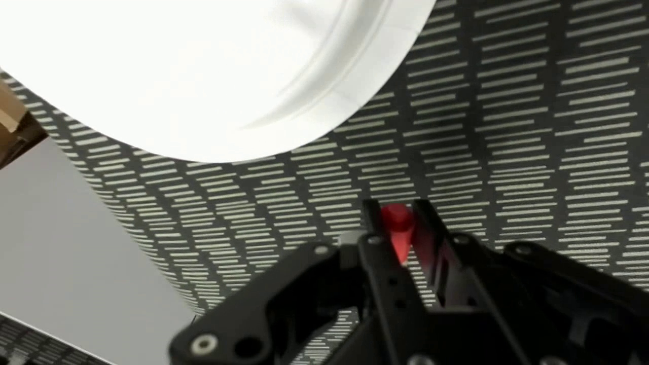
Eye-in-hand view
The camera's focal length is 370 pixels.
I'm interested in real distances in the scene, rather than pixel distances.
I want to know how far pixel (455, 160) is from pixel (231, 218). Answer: about 0.150 m
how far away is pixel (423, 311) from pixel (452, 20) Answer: about 0.120 m
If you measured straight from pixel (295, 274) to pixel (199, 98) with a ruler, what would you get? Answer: about 0.127 m
